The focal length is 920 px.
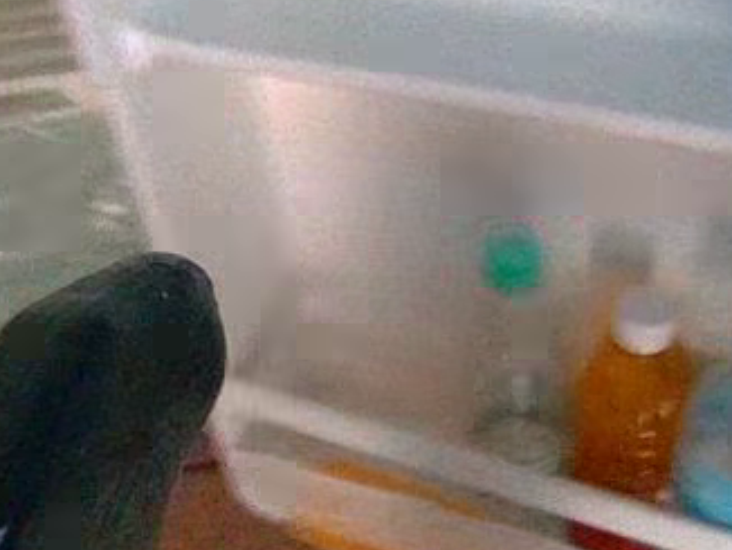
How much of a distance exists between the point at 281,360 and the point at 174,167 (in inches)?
5.91

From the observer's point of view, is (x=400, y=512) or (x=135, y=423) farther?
(x=400, y=512)

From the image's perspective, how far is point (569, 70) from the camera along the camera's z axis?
329 millimetres

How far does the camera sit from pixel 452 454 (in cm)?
48.0

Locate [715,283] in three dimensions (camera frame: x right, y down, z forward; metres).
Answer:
(0.162, 0.004, 0.413)

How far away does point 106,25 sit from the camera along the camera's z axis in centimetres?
38.3

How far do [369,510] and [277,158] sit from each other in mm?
200

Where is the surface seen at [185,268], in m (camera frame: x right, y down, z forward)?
(-0.019, -0.001, 0.102)

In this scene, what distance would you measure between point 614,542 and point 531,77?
0.822 ft

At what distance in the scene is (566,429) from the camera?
467 mm

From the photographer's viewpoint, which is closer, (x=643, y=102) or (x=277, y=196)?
(x=643, y=102)

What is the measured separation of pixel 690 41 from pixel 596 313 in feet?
0.521

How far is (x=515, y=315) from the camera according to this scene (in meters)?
0.459

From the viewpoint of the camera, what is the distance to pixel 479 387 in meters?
0.494

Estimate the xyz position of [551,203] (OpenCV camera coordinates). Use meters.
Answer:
(0.089, -0.034, 0.431)

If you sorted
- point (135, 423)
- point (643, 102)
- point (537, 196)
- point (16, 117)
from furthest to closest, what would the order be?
point (16, 117) > point (537, 196) > point (643, 102) > point (135, 423)

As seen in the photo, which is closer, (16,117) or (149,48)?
(149,48)

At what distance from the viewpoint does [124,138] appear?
1.369ft

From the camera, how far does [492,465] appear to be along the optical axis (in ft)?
1.546

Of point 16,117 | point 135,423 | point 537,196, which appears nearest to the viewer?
point 135,423

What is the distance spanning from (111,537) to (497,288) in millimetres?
378

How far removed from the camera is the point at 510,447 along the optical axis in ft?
1.577

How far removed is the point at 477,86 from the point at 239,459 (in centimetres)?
30.8
